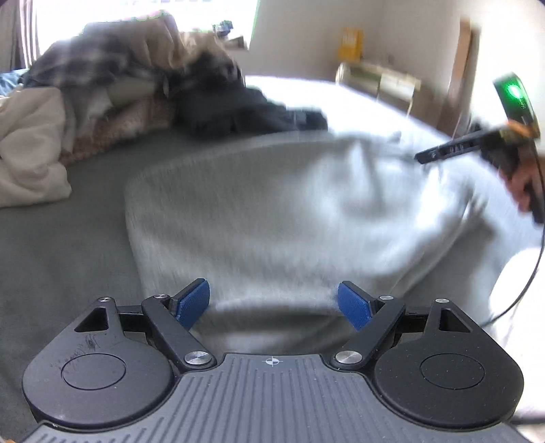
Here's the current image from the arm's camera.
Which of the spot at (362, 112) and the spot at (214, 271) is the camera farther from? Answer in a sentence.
Between the spot at (362, 112) and the spot at (214, 271), the object deeper in the scene is the spot at (362, 112).
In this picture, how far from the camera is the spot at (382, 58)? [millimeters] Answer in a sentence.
Along the camera's viewing axis, the spot at (382, 58) is 1702 mm out.
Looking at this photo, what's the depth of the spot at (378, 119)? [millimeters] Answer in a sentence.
The camera sees the spot at (378, 119) at a depth of 707 mm.
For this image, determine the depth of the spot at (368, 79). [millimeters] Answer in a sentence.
The estimated depth of the spot at (368, 79) from the camera is 1506 mm.
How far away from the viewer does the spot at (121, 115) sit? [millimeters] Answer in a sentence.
The spot at (121, 115) has a depth from the camera of 336 mm.
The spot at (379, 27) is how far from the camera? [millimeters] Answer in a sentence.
In camera coordinates, the spot at (379, 27) has a depth of 1591 mm.
